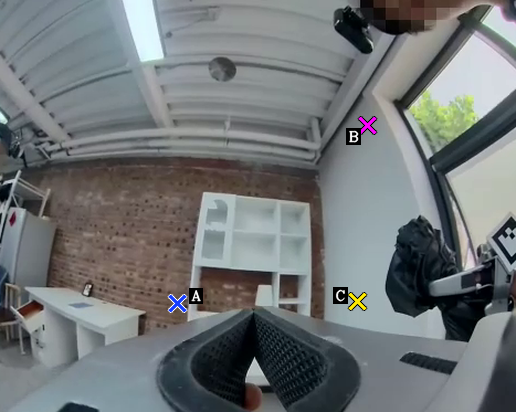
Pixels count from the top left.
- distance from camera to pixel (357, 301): 1.1 meters
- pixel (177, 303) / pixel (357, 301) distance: 1.6 meters
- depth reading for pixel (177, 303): 1.3 meters
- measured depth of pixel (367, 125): 1.3 meters
